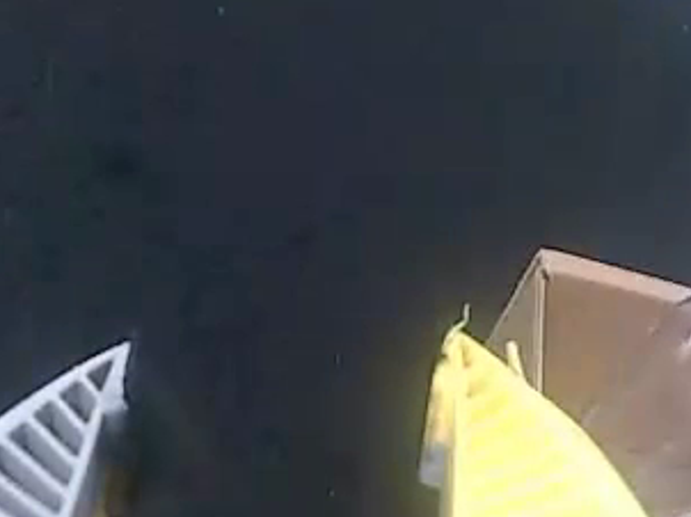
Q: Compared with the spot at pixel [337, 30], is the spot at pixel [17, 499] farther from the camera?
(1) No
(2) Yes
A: 1
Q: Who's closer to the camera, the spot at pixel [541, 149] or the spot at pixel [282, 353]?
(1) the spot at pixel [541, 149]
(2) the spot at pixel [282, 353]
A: 2
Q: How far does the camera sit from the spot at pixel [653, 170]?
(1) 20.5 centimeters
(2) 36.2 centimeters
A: 2
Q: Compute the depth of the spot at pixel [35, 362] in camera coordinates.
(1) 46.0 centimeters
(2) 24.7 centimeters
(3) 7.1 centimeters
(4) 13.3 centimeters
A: 2
